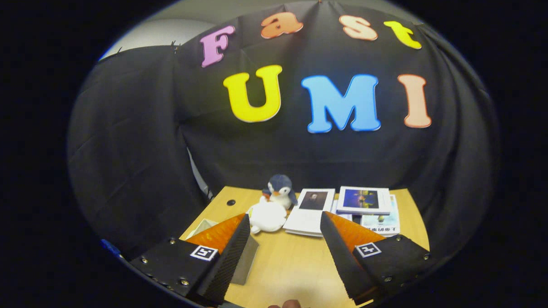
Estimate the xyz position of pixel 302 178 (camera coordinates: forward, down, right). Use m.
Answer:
(0.770, 0.151, 0.152)

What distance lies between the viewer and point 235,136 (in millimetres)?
816

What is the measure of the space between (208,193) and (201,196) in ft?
0.299

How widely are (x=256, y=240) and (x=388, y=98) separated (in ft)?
2.910

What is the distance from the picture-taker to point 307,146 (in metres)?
0.690

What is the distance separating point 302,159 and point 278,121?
243 millimetres

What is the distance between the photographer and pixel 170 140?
91.0 centimetres

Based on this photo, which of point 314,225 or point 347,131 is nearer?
point 314,225

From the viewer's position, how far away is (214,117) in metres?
0.818

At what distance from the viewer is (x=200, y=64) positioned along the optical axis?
70.5cm

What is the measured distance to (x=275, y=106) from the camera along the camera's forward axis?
2.185 feet

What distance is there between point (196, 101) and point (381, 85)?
1.030 m

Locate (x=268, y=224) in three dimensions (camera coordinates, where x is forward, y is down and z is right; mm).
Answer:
(504, 302, -24)

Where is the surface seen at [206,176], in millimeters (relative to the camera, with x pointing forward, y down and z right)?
(1055, 194, -525)

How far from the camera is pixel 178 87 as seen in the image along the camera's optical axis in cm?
82.9

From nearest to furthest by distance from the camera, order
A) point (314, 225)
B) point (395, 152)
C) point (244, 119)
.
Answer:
point (314, 225) → point (395, 152) → point (244, 119)

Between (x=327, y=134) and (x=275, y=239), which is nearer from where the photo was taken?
(x=275, y=239)

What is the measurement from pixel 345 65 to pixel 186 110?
995 mm

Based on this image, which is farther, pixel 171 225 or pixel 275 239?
pixel 171 225

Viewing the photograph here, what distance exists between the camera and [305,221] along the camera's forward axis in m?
0.489

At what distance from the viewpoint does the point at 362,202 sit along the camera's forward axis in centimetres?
48.4

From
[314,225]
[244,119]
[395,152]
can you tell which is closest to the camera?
[314,225]

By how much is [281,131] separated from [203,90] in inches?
22.76
